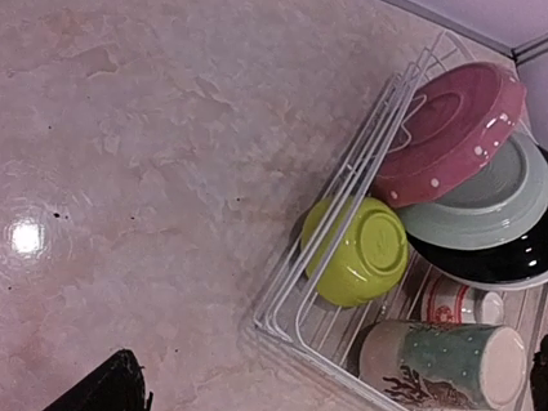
[INFO] TCP to the black plate at (531, 254) along tool axis: 27.1 centimetres.
[INFO] end effector tip to the lime-green bowl at (369, 263) distance: 30.3 centimetres.
[INFO] remaining fingertip advance to the rack at (313, 330): 23.7 centimetres.
[INFO] the black plate at (531, 254) side relative to gripper (left/right): Right.
[INFO] TCP lateral offset to the rack at (313, 330): Left: 1.7 centimetres.
